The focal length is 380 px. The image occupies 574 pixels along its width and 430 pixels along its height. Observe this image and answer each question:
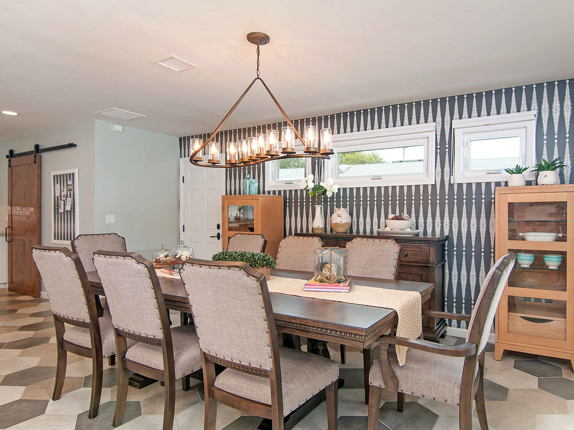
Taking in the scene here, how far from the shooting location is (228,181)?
5541 mm

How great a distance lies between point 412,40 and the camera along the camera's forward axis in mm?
2530

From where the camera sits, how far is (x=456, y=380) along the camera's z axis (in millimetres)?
1693

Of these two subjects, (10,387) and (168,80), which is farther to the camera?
(168,80)

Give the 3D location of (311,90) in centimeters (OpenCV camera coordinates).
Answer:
(24, -119, 361)

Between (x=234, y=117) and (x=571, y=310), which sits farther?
(x=234, y=117)

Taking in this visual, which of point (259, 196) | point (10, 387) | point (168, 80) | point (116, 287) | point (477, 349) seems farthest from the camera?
point (259, 196)

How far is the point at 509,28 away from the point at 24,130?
19.8 feet

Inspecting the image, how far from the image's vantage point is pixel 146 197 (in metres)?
5.54

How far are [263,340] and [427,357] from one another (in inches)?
36.9

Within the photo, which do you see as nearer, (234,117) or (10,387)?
(10,387)

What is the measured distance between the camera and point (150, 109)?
14.3 feet

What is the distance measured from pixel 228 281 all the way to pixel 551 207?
280cm

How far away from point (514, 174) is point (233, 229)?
3.19 meters

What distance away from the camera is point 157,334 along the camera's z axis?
77.2 inches

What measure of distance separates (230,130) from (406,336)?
169 inches

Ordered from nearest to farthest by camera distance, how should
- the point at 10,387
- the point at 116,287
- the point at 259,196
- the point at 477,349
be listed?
the point at 477,349 → the point at 116,287 → the point at 10,387 → the point at 259,196

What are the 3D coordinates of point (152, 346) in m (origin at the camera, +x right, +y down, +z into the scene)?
(-0.75, 0.73, 2.14)

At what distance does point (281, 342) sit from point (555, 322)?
2255 millimetres

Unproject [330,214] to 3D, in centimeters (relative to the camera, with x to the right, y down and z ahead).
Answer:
(53, 0, 458)

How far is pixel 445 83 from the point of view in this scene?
3.37 m

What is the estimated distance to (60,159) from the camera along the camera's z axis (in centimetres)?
535

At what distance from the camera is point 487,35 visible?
2.43 m
